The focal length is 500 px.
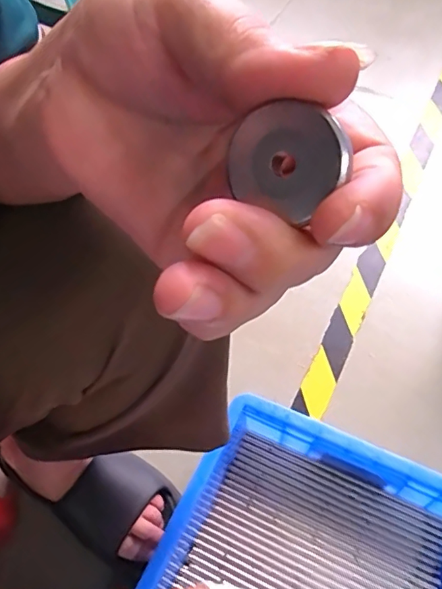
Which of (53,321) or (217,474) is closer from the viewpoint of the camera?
(53,321)

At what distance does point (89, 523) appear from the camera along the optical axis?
0.52m

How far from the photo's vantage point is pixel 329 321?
0.73m

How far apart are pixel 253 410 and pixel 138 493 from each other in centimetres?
15.4

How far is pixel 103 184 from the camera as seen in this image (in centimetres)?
17.3

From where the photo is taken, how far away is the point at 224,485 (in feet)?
1.87

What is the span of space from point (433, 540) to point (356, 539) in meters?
0.08

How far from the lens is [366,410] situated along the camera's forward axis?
677 mm

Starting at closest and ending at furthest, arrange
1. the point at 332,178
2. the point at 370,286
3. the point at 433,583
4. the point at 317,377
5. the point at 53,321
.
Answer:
the point at 332,178, the point at 53,321, the point at 433,583, the point at 317,377, the point at 370,286

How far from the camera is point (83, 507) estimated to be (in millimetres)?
522

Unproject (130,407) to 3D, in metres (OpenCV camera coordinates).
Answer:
(-0.063, 0.079, 0.354)

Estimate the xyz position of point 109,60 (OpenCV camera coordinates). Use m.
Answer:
(-0.032, -0.068, 0.149)

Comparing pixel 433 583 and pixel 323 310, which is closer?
pixel 433 583

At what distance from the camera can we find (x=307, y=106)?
4.39 inches

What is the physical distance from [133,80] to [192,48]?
0.082ft

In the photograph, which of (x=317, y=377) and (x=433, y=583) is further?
(x=317, y=377)

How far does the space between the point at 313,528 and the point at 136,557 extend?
194 millimetres

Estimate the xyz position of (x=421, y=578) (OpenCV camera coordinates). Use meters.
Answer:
(0.211, 0.299, 0.514)

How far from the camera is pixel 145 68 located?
0.462ft

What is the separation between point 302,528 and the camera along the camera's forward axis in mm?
549

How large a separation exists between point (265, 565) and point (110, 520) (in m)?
0.17

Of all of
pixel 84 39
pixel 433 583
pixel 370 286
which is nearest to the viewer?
pixel 84 39

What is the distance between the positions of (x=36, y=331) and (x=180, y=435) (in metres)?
0.21
